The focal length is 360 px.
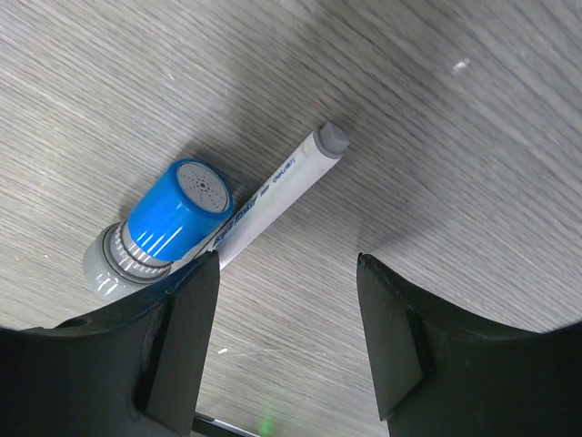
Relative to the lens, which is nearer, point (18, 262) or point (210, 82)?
point (210, 82)

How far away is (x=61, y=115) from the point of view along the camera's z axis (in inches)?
5.13

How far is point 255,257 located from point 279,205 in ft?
0.143

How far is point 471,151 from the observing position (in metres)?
0.122

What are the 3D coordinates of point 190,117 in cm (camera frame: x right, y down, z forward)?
(-3.6, -3.5, 12.5)

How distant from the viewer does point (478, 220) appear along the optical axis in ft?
0.456

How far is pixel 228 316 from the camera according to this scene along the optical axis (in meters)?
0.196

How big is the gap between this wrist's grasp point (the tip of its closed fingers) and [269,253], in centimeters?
1.5

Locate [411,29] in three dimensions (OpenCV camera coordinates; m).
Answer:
(0.034, -0.054, 0.101)

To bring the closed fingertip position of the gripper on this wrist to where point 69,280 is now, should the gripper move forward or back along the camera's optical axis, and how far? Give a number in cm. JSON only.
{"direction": "forward", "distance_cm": 4.3}

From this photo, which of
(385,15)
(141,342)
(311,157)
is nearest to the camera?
(141,342)

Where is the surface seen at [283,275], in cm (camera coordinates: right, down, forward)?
(-0.4, 2.7, 17.1)

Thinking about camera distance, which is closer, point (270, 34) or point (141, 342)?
point (141, 342)

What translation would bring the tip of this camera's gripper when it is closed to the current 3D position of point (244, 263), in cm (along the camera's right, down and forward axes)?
(-2.0, 0.4, 1.9)

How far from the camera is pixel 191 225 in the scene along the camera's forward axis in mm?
121

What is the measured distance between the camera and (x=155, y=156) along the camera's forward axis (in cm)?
13.7

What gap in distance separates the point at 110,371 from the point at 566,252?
166 mm

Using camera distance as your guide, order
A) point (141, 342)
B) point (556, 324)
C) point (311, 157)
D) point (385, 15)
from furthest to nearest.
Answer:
point (556, 324)
point (311, 157)
point (385, 15)
point (141, 342)

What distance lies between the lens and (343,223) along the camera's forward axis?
147mm

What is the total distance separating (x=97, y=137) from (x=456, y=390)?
14.0 cm

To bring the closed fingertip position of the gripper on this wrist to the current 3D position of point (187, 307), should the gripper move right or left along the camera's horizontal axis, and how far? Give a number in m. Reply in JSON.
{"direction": "left", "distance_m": 0.028}

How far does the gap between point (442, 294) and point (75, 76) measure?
0.174 meters

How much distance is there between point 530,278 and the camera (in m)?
0.154

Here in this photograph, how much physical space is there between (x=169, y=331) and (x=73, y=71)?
94 millimetres

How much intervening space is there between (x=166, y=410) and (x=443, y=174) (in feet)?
0.376

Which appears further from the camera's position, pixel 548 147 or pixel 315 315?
pixel 315 315

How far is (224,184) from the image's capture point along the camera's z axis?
133 mm
